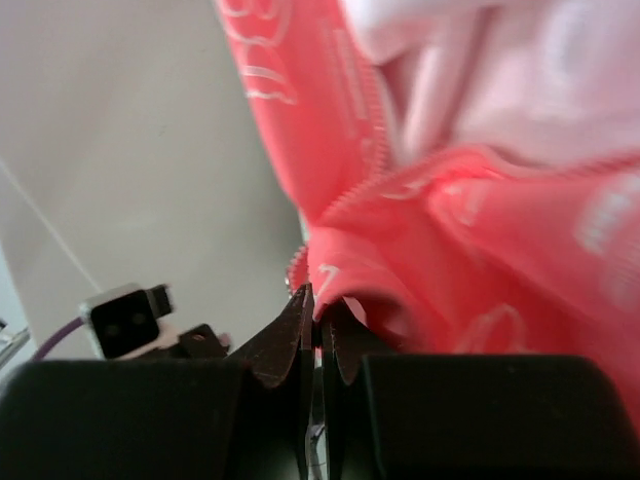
Query: What's the camera's distance to the point at (x=122, y=23) (centimetres)? Leave out the unit.
Result: 61.6
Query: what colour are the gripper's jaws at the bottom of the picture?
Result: they're black.
Query: camera distance: the spot at (x=379, y=147) less than the point at (x=52, y=332)? True or false?
Result: True
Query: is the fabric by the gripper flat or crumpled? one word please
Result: crumpled
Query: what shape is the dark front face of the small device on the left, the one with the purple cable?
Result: it's roughly square.
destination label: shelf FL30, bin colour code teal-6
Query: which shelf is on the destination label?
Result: shelf FL30
Query: Distance of the point at (x=348, y=340) from the lens (centimetres)? Leave out the unit.
Result: 9.2
Query: How much distance separates the camera from the point at (x=152, y=293) (centimetres)? Leave out the unit.
Result: 29.4
